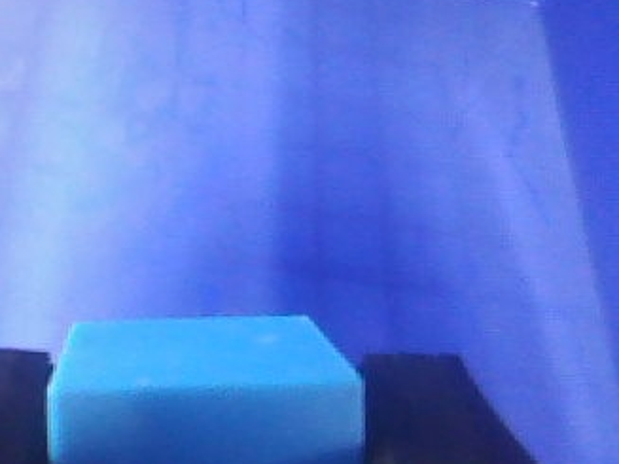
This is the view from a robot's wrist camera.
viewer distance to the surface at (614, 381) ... 38.3 cm
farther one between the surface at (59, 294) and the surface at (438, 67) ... the surface at (438, 67)
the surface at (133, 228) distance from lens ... 35.4 cm
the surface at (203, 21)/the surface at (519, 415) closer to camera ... the surface at (519, 415)
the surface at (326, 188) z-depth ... 39.5 cm
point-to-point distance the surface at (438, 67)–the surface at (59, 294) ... 21.9 cm
